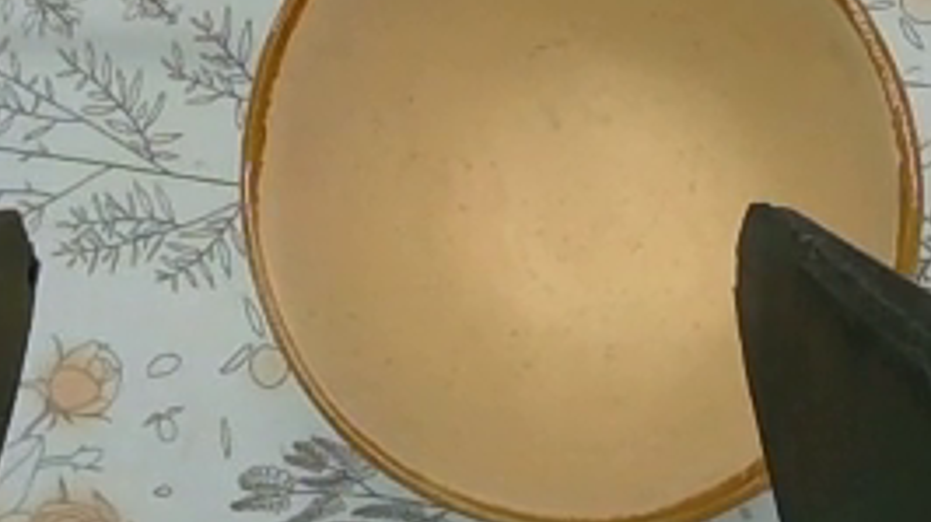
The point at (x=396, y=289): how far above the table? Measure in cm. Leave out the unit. 4.9
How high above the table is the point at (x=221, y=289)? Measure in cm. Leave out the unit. 0.0
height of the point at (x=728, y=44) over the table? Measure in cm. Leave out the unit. 4.4
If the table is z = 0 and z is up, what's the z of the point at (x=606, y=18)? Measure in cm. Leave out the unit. 4.2
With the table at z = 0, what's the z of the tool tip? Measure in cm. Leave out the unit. 14.3
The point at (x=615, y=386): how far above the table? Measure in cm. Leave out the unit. 3.3
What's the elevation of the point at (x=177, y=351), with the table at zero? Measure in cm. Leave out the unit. 0.0
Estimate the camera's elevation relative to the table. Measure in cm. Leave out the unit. 28.5
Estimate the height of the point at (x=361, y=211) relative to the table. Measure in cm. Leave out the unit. 5.2
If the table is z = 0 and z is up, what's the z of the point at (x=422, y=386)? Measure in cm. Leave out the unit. 5.3
